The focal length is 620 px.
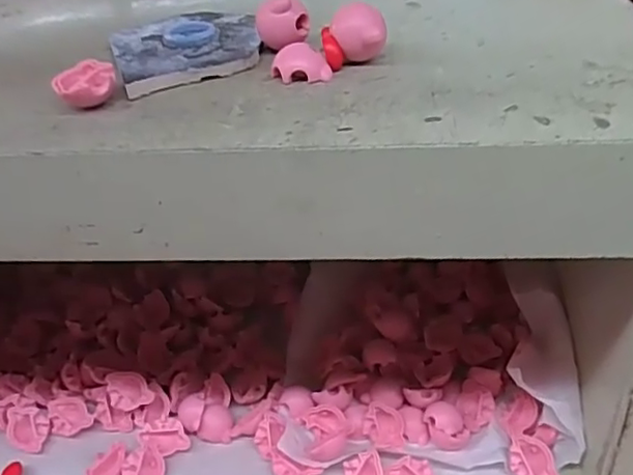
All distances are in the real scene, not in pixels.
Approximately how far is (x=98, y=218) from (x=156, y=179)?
39mm

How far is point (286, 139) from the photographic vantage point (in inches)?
10.57

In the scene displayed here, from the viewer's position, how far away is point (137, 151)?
273mm

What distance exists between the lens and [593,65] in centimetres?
30.2

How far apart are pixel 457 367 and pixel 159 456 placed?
0.766 ft

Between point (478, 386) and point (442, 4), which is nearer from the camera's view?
point (442, 4)

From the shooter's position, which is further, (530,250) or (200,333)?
(200,333)

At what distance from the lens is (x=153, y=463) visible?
1.472 ft

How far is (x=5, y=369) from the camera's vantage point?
52.1cm

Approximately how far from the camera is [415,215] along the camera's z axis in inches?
10.88

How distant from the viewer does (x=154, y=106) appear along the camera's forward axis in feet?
0.997

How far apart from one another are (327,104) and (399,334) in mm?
261

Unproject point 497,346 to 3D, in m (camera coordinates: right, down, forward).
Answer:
(0.145, 0.088, 0.491)

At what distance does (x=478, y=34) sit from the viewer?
353 millimetres

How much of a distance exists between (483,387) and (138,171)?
310mm

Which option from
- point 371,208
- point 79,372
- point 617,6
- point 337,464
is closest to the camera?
point 371,208

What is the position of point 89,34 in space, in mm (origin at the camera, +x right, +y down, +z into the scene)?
(-140, -126, 390)

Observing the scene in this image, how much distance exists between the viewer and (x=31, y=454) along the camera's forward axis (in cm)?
47.4

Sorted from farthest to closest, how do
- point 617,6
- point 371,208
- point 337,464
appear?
point 337,464 → point 617,6 → point 371,208

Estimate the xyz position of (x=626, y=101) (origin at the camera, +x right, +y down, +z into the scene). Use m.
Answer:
(0.136, -0.060, 0.267)

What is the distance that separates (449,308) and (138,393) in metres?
0.261

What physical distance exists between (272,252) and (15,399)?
0.316 m

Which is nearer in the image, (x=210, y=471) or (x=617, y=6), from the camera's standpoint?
(x=617, y=6)
